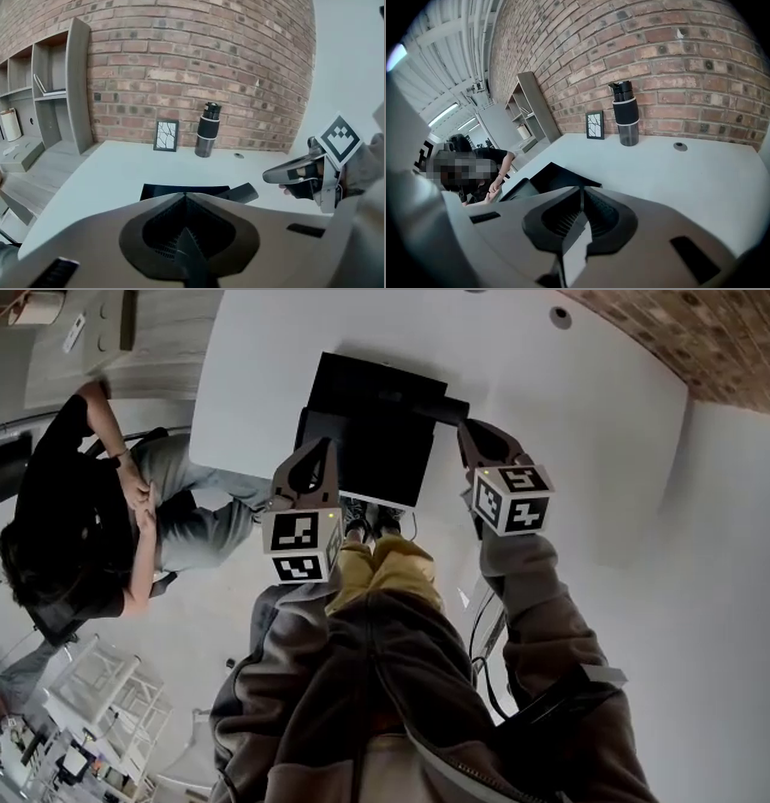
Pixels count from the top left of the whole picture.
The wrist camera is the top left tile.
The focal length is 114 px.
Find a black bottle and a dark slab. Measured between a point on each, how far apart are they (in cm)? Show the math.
Black bottle: pixel (206, 130), depth ≈ 47.3 cm
Dark slab: pixel (162, 191), depth ≈ 28.5 cm
Gap in the image plane ≈ 23.0 cm
Depth gap = 47.3 − 28.5 = 18.8 cm
Straight-line distance = √(gap in the image plane² + depth gap²) = √(23.0² + 18.8²) = 29.7 cm
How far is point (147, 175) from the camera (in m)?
0.385
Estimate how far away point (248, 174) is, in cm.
45.9
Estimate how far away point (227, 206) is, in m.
0.078
